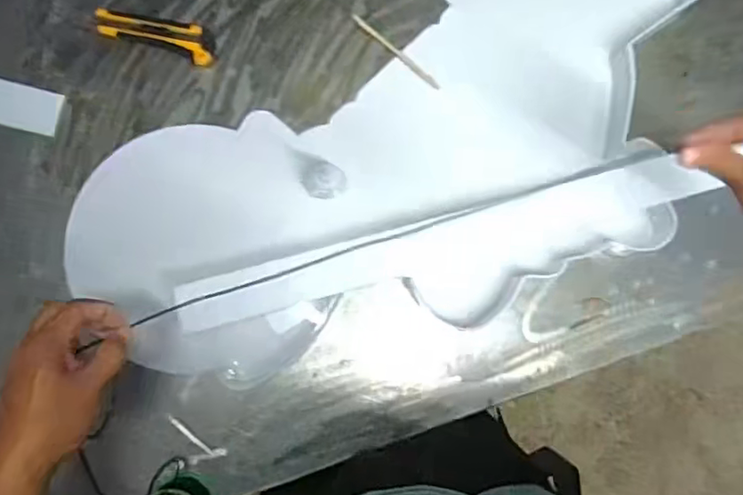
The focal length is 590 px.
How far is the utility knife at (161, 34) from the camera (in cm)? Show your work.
Edge pixels: (94, 12), (215, 52)
True size across the view ≈ 14.8 cm
Size in the image = √((215 − 94)² + (52 − 12)²) = 127 px
Depth = focal length × true size ÷ size in the image = 590 × 14.8 ÷ 127 = 68.8 cm
